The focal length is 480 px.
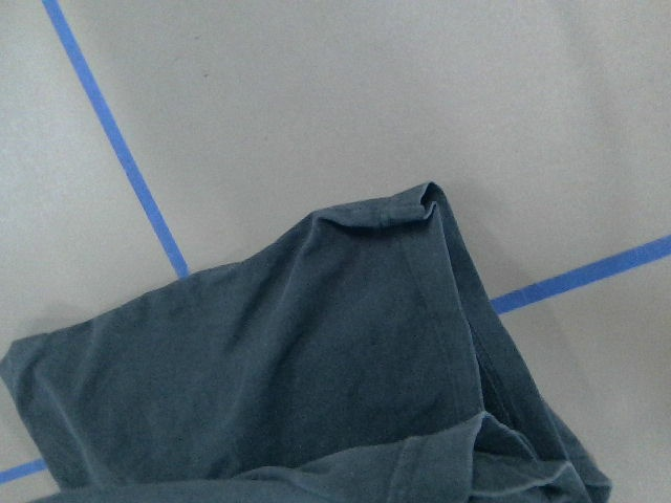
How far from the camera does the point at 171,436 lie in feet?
1.078

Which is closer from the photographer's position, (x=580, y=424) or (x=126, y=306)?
(x=580, y=424)

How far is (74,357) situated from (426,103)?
285 mm

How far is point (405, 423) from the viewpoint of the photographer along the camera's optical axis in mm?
283

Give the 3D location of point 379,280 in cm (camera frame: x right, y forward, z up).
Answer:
(2.3, 27.0, -1.7)

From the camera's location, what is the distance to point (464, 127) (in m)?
0.251

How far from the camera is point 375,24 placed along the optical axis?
0.826 ft

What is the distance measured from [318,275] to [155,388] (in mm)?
142

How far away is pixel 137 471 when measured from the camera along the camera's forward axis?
0.344m

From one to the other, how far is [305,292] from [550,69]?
0.568 feet

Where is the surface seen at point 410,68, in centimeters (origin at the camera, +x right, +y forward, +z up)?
(3.8, 25.2, 9.4)

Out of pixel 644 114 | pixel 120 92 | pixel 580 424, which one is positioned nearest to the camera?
pixel 644 114

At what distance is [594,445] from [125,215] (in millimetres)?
310

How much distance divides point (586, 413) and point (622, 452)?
2.9 cm

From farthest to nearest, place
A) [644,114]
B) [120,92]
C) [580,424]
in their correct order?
[120,92] → [580,424] → [644,114]

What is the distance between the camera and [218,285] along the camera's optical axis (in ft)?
0.964

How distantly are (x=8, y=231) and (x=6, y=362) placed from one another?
9.9cm

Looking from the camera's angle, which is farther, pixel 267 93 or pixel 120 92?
pixel 120 92

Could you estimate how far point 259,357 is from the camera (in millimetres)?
298

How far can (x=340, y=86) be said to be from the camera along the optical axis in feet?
0.860

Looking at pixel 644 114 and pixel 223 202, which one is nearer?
pixel 644 114

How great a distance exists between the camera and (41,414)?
35.8cm

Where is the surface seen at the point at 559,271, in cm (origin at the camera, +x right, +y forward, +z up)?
(11.6, 25.2, -1.1)
